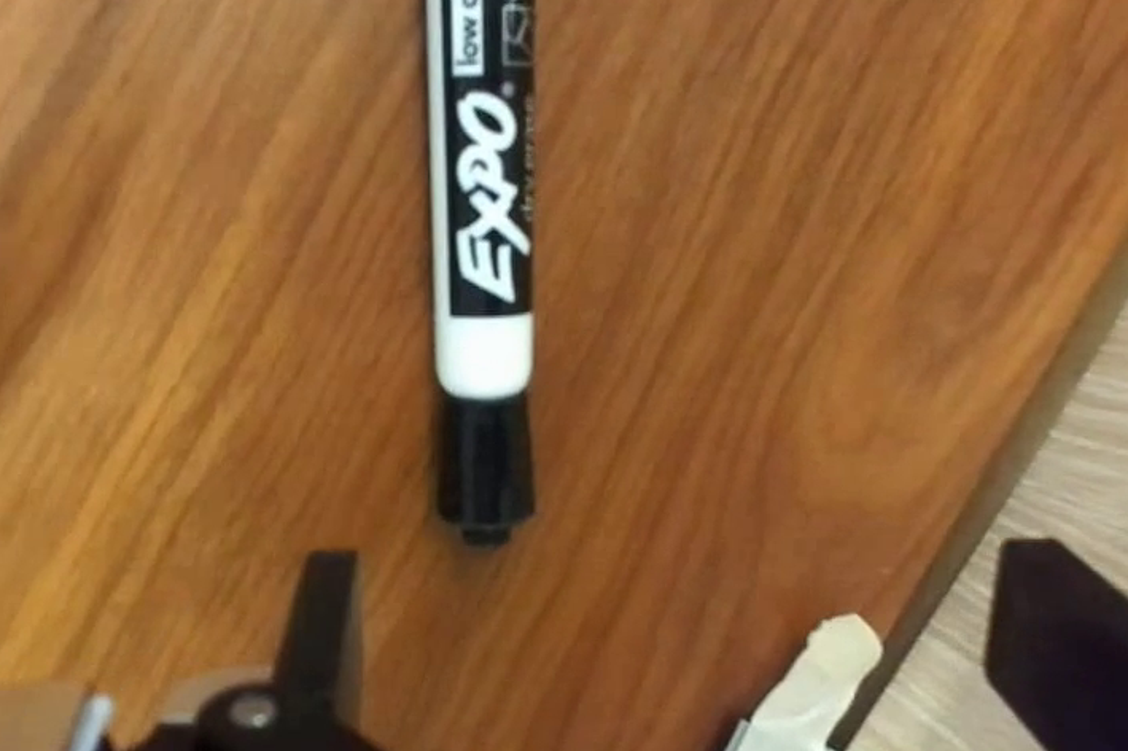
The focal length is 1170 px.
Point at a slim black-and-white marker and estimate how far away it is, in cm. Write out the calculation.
Position in the image: (482, 478)
Edges: (431, 210), (532, 210)
Apparent size = 532 − 431 = 101 px
True size ≈ 1.6 cm
Distance from the camera = focal length × true size / apparent size = 1170 × 1.6 / 101 = 18.5 cm
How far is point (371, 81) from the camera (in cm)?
18.6
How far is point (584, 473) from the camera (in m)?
0.214
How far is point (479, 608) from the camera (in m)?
0.215
